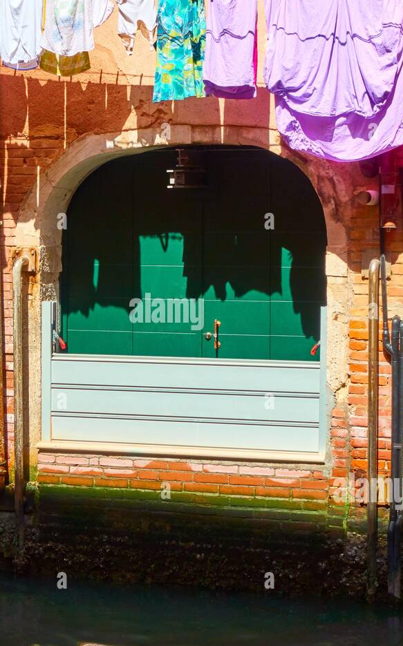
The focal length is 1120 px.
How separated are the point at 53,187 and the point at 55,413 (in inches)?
77.1

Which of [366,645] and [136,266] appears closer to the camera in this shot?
[366,645]

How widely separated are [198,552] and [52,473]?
4.80ft

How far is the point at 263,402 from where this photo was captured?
9.25m

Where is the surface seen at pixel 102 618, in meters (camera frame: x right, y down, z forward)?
(-0.76, 2.27, 8.56)

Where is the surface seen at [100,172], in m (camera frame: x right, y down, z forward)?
(-0.90, -1.34, 9.98)

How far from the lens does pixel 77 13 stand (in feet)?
28.5

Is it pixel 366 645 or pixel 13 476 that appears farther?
pixel 13 476

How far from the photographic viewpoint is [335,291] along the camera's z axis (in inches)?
354

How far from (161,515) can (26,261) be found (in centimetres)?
246

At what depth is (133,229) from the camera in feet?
32.6

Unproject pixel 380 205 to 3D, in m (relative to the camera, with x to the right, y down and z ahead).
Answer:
(1.38, -0.91, 8.75)

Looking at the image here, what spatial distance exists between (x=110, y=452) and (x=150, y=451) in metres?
0.35

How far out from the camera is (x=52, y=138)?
9.53 meters

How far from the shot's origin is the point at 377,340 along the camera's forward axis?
348 inches

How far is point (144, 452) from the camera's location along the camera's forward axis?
9.39 meters

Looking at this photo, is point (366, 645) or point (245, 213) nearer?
point (366, 645)

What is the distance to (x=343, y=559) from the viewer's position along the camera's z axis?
8912mm

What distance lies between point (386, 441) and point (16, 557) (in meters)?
3.34

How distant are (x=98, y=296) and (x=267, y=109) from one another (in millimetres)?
2310

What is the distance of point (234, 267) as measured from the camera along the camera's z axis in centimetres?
972
